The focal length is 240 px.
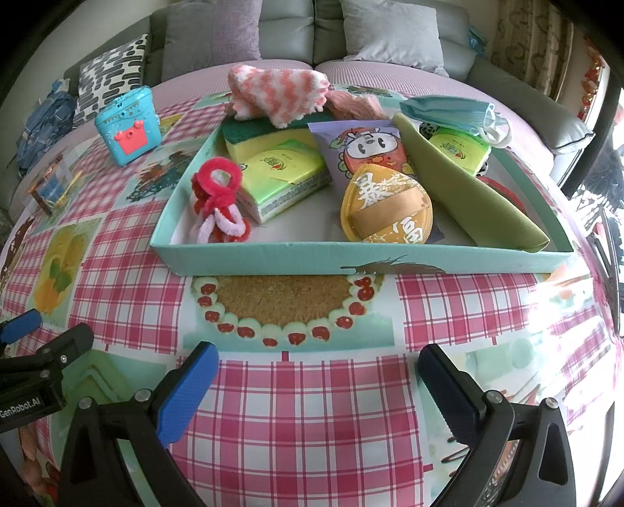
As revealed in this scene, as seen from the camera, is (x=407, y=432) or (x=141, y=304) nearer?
(x=407, y=432)

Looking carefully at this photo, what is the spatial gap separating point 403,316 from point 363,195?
0.214 feet

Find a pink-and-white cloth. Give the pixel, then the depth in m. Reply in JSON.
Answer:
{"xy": [277, 91], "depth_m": 0.146}

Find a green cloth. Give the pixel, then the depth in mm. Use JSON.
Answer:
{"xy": [467, 187], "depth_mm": 111}

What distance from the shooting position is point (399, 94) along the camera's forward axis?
0.327 meters

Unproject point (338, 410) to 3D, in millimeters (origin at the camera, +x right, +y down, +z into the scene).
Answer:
(10, 60, 94)

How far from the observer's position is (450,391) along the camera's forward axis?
7.2cm

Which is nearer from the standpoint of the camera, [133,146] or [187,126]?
[133,146]

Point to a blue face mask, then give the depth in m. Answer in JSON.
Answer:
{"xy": [448, 112], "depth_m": 0.132}

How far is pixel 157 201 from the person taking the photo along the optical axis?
0.168 m

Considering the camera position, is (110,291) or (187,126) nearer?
(110,291)

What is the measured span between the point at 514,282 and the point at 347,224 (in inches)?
5.06

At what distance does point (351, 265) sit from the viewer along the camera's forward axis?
118 millimetres

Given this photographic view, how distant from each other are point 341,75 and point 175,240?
1.856 feet

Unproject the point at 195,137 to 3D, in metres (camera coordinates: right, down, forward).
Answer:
(-0.147, -0.167, 0.230)

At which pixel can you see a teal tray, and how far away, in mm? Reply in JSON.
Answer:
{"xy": [273, 260], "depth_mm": 113}

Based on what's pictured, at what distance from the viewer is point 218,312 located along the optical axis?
12.0cm

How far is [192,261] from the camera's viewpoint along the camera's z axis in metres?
0.114

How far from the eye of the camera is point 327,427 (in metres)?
0.090

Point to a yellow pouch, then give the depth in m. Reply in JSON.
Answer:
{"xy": [386, 207], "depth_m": 0.111}

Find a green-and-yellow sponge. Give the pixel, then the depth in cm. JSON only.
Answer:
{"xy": [257, 142], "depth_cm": 16.9}

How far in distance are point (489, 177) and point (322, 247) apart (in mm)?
214

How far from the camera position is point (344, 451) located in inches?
3.26
